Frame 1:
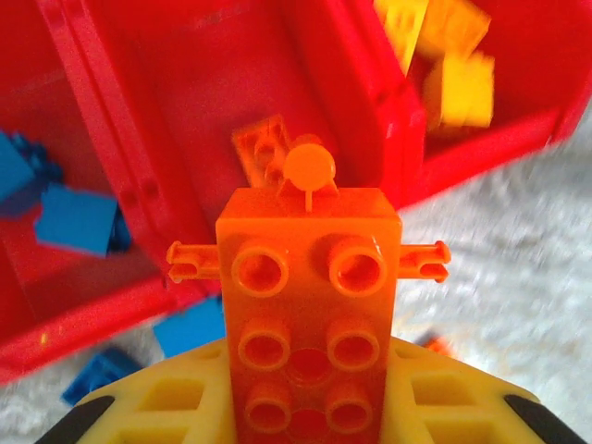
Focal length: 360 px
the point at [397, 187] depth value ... 0.194 m
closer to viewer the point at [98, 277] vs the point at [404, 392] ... the point at [404, 392]
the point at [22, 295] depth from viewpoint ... 0.218 m
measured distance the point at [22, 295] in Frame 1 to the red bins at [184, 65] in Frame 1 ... 0.175 m
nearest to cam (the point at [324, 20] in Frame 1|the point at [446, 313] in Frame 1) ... the point at [324, 20] in Frame 1
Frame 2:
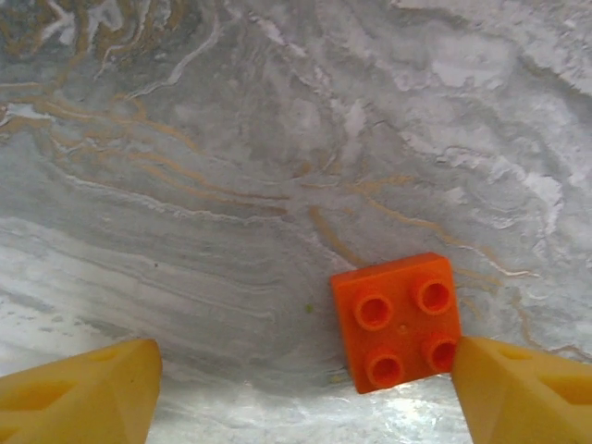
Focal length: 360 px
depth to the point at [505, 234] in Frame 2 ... 0.106 m
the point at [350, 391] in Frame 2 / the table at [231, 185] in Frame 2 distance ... 0.069 m
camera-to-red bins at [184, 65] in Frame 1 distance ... 0.237 m
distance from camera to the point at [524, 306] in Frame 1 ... 0.249 m
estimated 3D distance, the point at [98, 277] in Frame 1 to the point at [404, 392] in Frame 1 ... 0.218 m
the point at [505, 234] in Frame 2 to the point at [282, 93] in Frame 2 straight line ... 0.076 m
